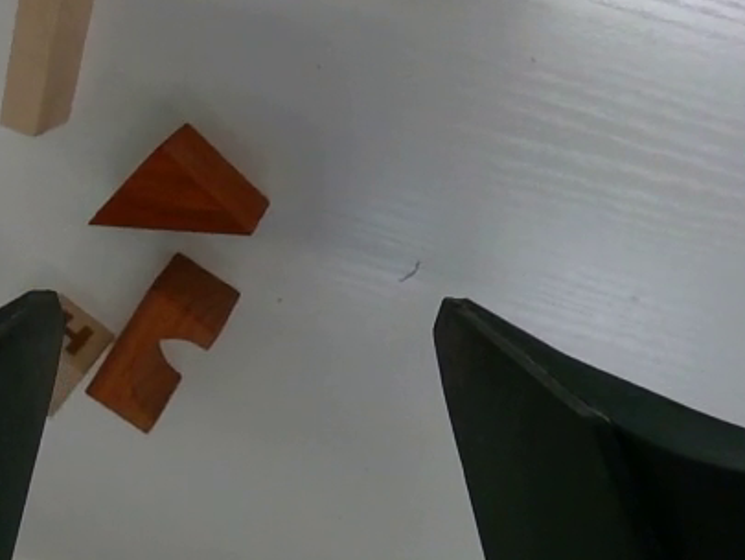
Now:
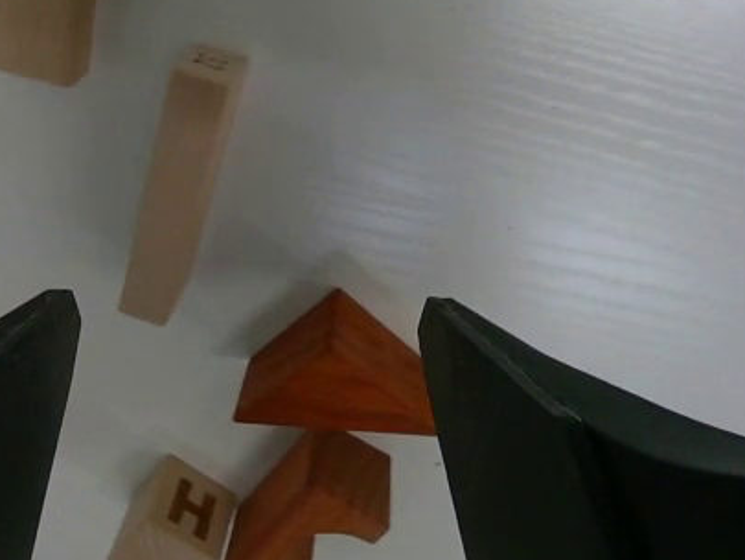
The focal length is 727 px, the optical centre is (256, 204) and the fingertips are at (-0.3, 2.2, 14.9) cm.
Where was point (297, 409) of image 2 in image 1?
[135, 208]
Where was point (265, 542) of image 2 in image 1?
[121, 350]
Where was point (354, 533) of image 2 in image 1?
[191, 339]
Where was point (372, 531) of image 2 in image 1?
[206, 338]
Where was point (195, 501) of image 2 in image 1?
[73, 329]
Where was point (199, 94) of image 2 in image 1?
out of view
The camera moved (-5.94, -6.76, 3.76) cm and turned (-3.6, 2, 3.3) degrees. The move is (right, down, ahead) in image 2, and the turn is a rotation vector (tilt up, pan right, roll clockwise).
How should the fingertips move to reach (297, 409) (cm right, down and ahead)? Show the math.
In image 1: (135, 208)
Lens distortion: small
With the camera's turn undone = (135, 208) rotated by (3.6, -2, -3.3) degrees = (108, 170)
Disparity in y = 170 - 409 = -239 px
Pixels from centre = 170 - 204 = -34 px
Depth = (focal length · move down - pixels from centre · move ahead) / disparity = (727 · (-6.76) - (-34) · 3.76) / (-239) = (-4914.52 - (-127.84)) / (-239) = -4786.68 / (-239) = 20.0 cm
Right of the camera = (x - centre x) · depth / focal length = (297 - 256) · 20.0 / 727 = 1.1 cm
Down from the camera = (y - centre y) · depth / focal length = (409 - 204) · 20.0 / 727 = 5.6 cm
Offset = (right, down, depth) - fingertips = (1.1, 5.6, 20.0) - (-0.3, 2.2, 14.9) = (1.4, 3.4, 5.1) cm
Would the fingertips close on that exact spot? no
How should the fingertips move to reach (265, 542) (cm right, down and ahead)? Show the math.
In image 1: (121, 350)
Lens distortion: small
With the camera's turn undone = (121, 350) rotated by (3.6, -2, -3.3) degrees = (104, 312)
Disparity in y = 312 - 542 = -230 px
Pixels from centre = 312 - 204 = 108 px
Depth = (focal length · move down - pixels from centre · move ahead) / disparity = (727 · (-6.76) - 108 · 3.76) / (-230) = (-4914.52 - 406.08) / (-230) = -5320.6 / (-230) = 23.1 cm
Right of the camera = (x - centre x) · depth / focal length = (265 - 256) · 23.1 / 727 = 0.3 cm
Down from the camera = (y - centre y) · depth / focal length = (542 - 204) · 23.1 / 727 = 10.7 cm
Offset = (right, down, depth) - fingertips = (0.3, 10.7, 23.1) - (-0.3, 2.2, 14.9) = (0.6, 8.5, 8.2) cm
Would the fingertips close on that exact spot? no
